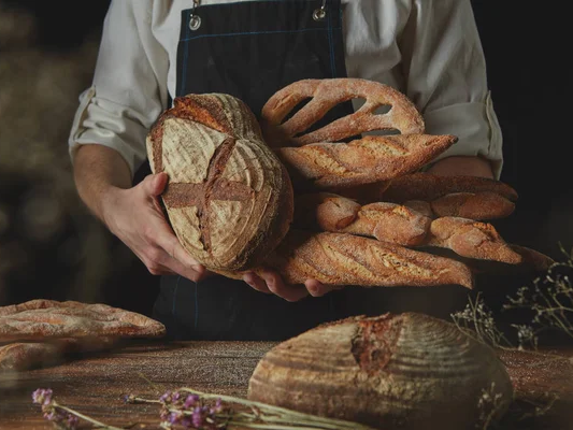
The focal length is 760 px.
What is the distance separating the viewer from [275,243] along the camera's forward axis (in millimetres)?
1216

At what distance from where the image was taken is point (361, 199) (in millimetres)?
1322

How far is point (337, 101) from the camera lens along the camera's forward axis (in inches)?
54.4

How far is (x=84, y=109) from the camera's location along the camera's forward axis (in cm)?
194

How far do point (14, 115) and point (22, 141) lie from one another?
0.19ft

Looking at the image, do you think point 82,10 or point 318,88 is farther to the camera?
point 82,10

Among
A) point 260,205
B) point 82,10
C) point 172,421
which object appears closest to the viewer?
point 172,421

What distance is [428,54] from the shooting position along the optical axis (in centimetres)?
180

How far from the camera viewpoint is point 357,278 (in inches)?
48.3

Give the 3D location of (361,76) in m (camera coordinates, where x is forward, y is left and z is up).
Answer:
(1.71, -0.17, 0.31)

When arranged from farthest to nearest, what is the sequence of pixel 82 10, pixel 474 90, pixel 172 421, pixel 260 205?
pixel 82 10
pixel 474 90
pixel 260 205
pixel 172 421

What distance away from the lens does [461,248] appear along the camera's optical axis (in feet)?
3.73

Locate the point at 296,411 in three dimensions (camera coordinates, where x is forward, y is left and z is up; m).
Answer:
(0.85, -0.01, -0.22)

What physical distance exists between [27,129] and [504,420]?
117 centimetres

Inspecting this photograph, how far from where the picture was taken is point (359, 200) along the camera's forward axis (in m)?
1.32

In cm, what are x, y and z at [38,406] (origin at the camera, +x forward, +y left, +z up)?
(100, 33, -25)

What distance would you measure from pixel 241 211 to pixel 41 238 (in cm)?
77

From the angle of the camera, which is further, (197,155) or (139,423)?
(197,155)

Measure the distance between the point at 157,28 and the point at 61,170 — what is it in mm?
522

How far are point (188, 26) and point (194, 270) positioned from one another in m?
0.63

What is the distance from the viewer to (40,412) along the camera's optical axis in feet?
3.18

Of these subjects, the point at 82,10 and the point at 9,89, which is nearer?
the point at 9,89

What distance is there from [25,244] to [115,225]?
0.28 metres
